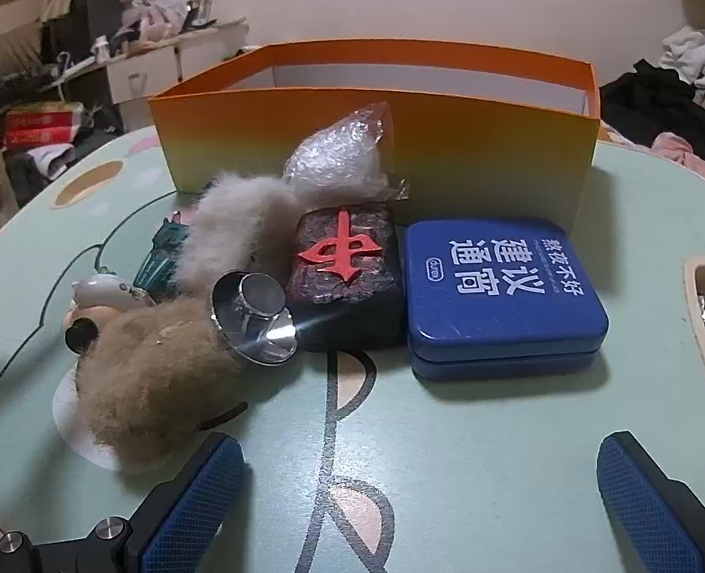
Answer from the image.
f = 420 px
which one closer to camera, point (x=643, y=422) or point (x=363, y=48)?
Point (x=643, y=422) sits closer.
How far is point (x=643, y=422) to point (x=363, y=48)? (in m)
About 0.29 m.
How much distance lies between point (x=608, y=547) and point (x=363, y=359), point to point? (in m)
Approximately 0.11 m.
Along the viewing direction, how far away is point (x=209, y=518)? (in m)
0.09 m or so.
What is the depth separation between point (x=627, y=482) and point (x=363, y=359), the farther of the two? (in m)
Roughly 0.08 m farther from the camera.
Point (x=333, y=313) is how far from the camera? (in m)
Approximately 0.14 m.
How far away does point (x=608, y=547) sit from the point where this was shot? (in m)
It's 0.09 m away.
